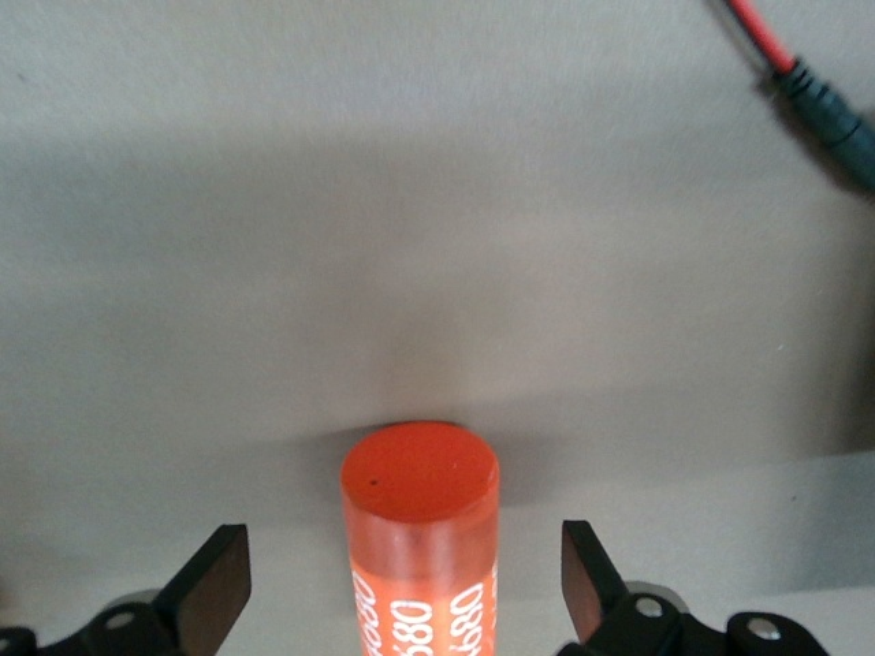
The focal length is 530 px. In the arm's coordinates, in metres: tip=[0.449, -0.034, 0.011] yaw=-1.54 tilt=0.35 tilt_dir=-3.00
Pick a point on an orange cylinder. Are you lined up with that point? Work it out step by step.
Orange cylinder: pixel (420, 526)
Going straight down, the gripper lands at: (408, 534)
Offset right in the picture ≈ 0.004 m
Offset up in the picture ≈ 0.020 m
Picture right, in the arm's axes = (cos(yaw), sin(yaw)) = (cos(-1.54), sin(-1.54)) = (0.031, -1.000)
Picture up, in the arm's axes = (-sin(yaw), cos(yaw)) = (1.000, 0.031)
Move = offset right * picture right + offset up * picture up = 0.004 * (0.031, -1.000) + 0.020 * (1.000, 0.031) = (0.020, -0.003) m
New position = tip + move = (0.449, -0.034) + (0.020, -0.003) = (0.469, -0.037) m
Distance to move = sqrt(0.020^2 + (-0.003)^2) = 0.02022 m
Lined up (within 0.02 m)? 0.02022 >= 0.02, so no
